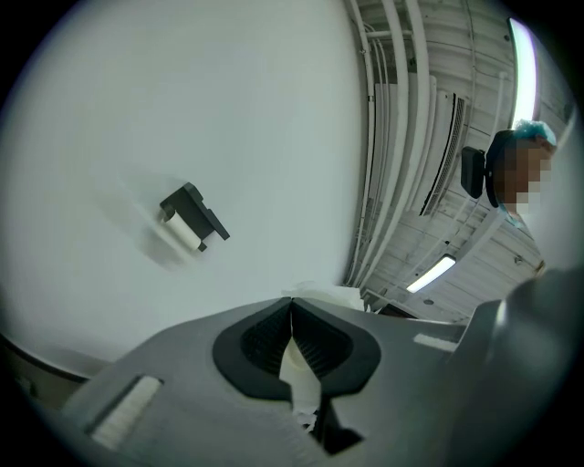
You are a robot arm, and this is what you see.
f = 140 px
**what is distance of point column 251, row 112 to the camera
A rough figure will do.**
Depth: 15 in.

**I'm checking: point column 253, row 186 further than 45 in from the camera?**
Nope

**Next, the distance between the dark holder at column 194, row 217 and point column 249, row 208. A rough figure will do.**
9 in

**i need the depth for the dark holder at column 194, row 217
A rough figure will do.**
Close to 16 in.

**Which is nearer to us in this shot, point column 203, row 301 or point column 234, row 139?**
Point column 234, row 139 is closest.

